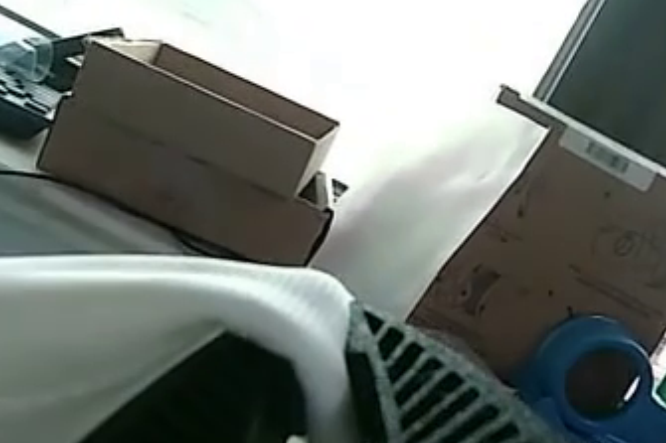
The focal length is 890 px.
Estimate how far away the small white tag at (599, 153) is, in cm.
60.8
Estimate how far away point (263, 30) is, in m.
0.814
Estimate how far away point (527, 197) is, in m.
0.613
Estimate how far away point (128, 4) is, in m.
0.817
